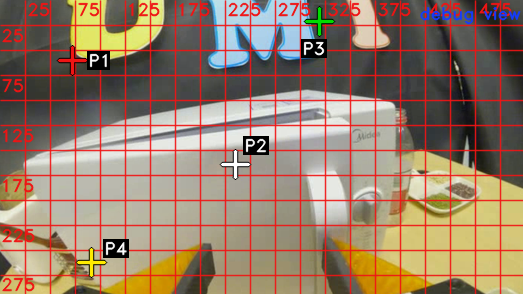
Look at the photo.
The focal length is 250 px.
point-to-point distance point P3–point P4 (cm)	87.3
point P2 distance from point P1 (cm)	67.3
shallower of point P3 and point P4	point P4
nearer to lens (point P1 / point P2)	point P2
